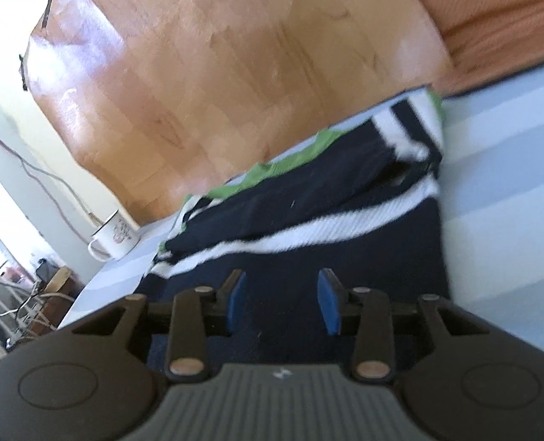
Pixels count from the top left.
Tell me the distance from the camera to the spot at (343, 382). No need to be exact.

55 millimetres

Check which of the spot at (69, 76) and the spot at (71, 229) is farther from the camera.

the spot at (71, 229)

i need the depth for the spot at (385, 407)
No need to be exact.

46 millimetres

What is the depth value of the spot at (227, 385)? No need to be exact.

54 millimetres

